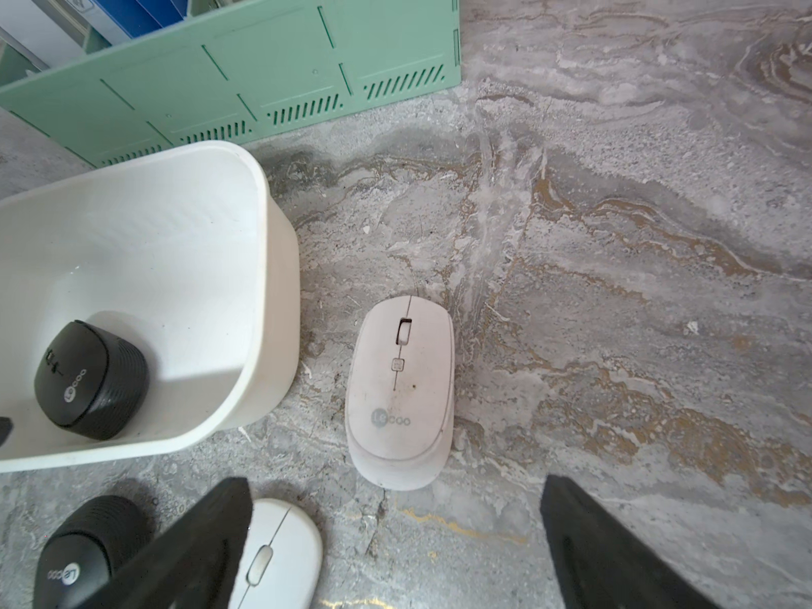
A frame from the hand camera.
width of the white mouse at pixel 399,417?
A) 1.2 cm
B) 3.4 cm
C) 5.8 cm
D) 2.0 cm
C)
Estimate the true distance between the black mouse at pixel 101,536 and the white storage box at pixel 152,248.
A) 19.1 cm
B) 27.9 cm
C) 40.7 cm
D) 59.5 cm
A)
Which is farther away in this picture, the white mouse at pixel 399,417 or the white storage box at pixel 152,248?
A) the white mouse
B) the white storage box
B)
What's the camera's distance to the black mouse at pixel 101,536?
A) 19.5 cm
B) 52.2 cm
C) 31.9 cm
A)
